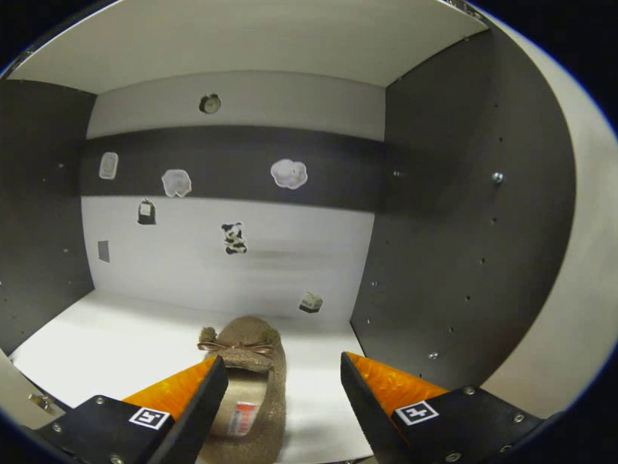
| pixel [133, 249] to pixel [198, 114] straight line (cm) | 27 |
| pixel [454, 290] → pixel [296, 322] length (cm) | 30 |
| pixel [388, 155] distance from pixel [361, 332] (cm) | 30 |
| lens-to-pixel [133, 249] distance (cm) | 32 |
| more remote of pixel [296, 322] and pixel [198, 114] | pixel [296, 322] |
